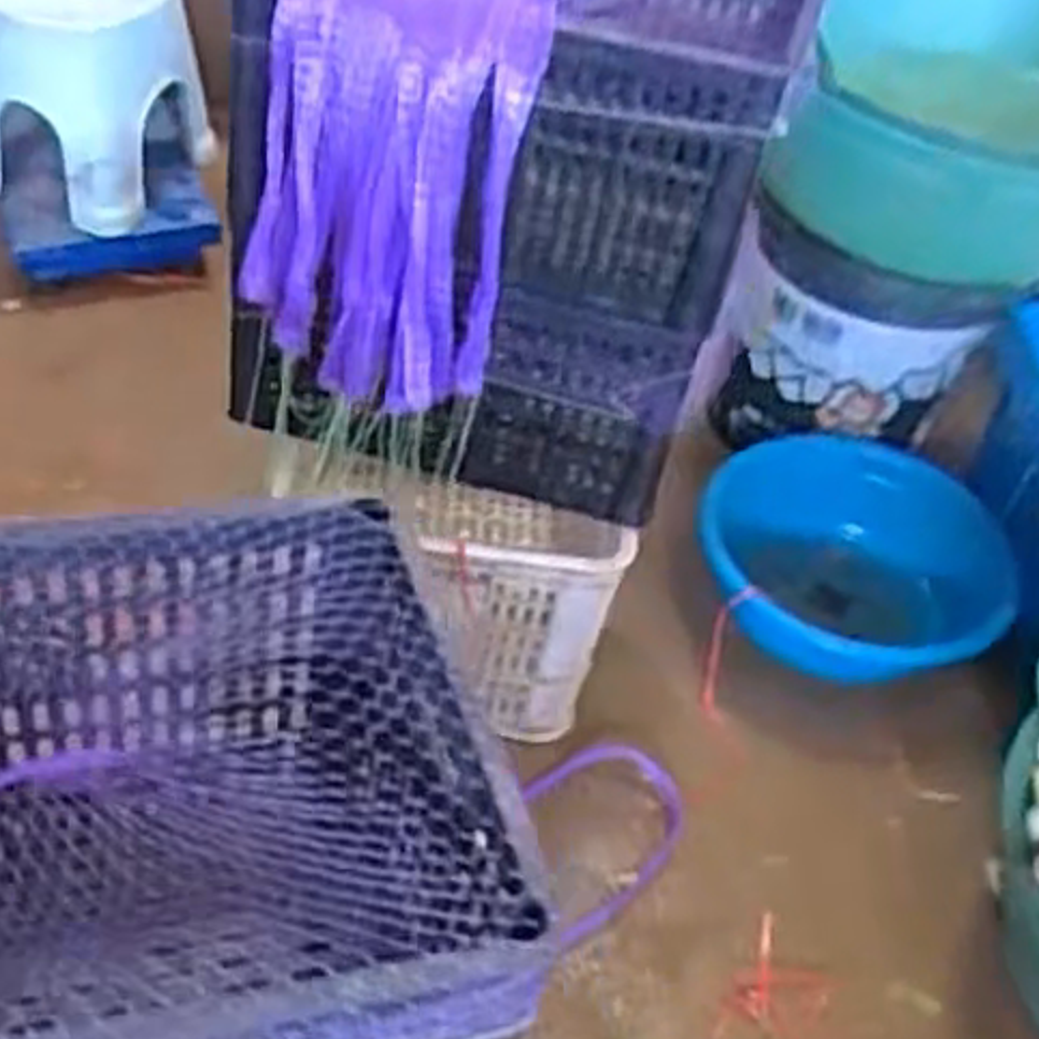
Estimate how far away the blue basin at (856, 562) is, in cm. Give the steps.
Opposite edges: (702, 559), (1014, 559)
Actual size ~ 36.3 cm
Size in the image = 1014 - 702 = 312 px
Focal length ~ 1350 px
Distance from the camera = focal length * actual size / size in the image = 1350 * 36.3 / 312 = 157.1 cm
